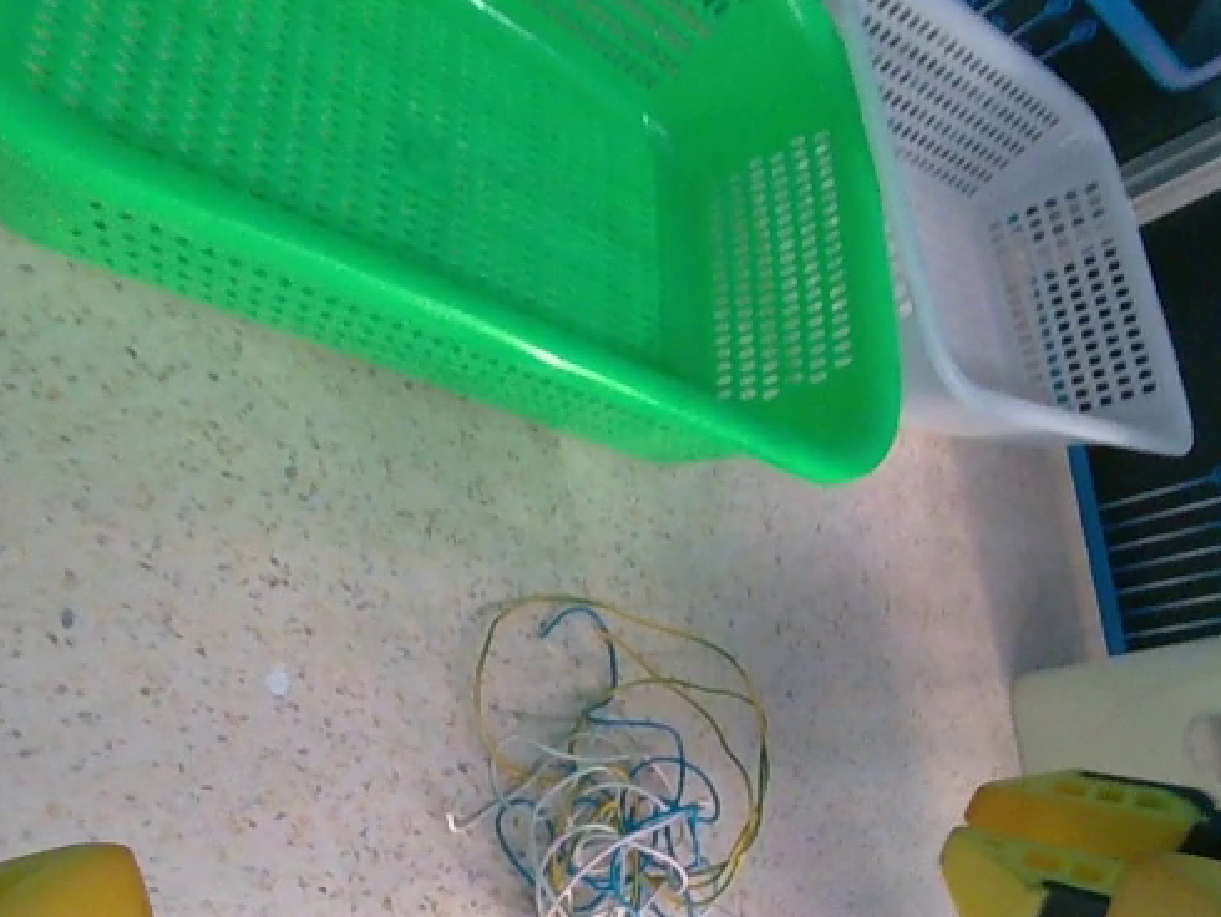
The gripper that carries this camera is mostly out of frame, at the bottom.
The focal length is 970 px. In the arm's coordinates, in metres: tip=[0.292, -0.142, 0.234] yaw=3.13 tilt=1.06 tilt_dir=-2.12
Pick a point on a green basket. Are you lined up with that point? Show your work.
Green basket: pixel (564, 185)
Going straight down, the gripper lands at: (36, 909)
Error right in the picture ≈ 0.151 m
Error up in the picture ≈ 0.316 m
Picture right, in the arm's axes = (cos(yaw), sin(yaw)) = (cos(3.13), sin(3.13)) = (-1.000, 0.012)
Picture up, in the arm's axes = (-sin(yaw), cos(yaw)) = (-0.012, -1.000)
Move = error right × picture right + error up × picture up = 0.151 × (-1.000, 0.012) + 0.316 × (-0.012, -1.000) = (-0.155, -0.314) m
New position = tip + move = (0.292, -0.142) + (-0.155, -0.314) = (0.137, -0.456) m
Distance to move = √((-0.155)² + (-0.314)²) = 0.350 m
Lined up (within 0.02 m)? 0.350 ≥ 0.02, so no
